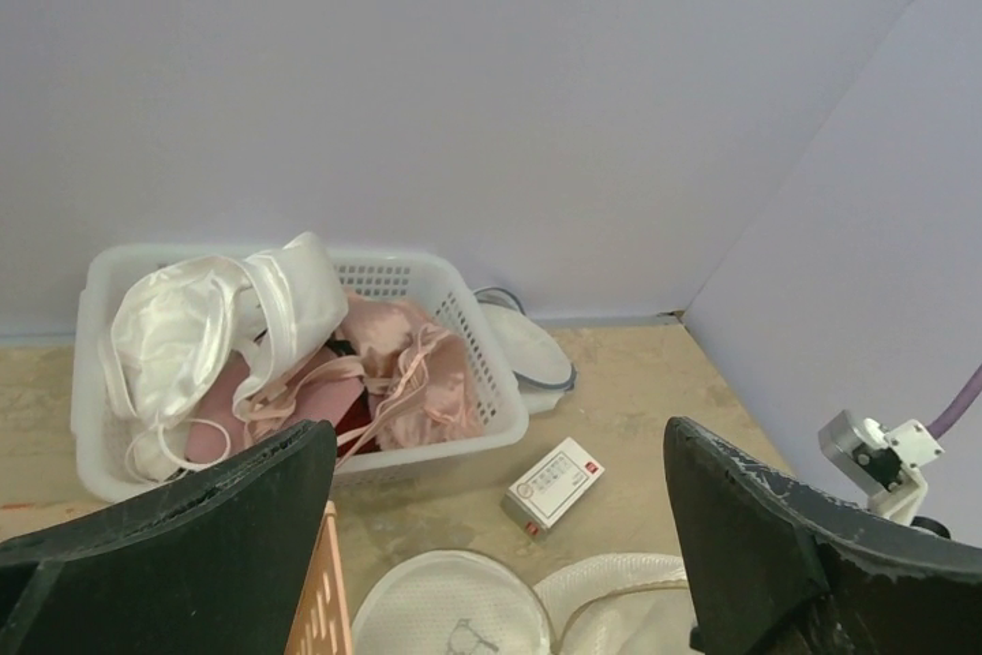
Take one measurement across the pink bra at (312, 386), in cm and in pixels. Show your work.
Actual size: about 24.5 cm
Endpoints: (198, 411), (466, 353)
Apparent size = sqrt((466 - 198)^2 + (411 - 353)^2) = 274 px
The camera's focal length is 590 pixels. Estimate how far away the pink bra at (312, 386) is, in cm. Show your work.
Depth = focal length * actual size / apparent size = 590 * 24.5 / 274 = 52.8 cm
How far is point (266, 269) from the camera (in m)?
0.44
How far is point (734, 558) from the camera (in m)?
0.10
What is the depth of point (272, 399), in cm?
46.9
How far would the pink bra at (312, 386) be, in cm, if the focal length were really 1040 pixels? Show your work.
Depth = focal length * actual size / apparent size = 1040 * 24.5 / 274 = 93.0 cm
